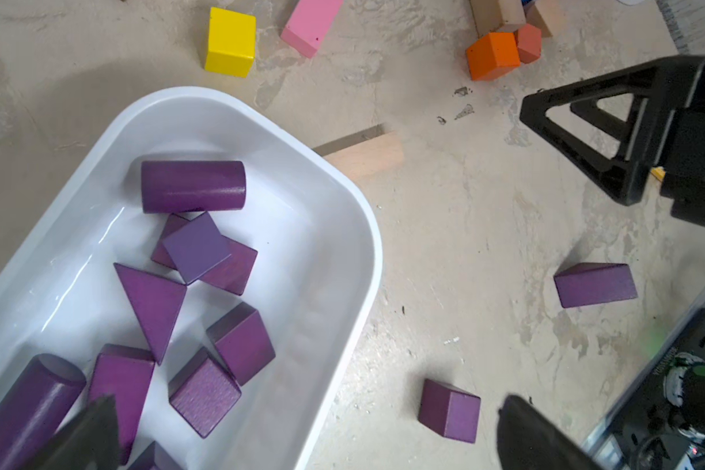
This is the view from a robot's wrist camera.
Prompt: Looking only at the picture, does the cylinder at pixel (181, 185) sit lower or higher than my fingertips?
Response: Higher

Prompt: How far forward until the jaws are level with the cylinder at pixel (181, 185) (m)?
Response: Roughly 0.137 meters

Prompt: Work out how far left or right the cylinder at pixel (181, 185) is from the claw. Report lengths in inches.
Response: 2.9 inches to the left

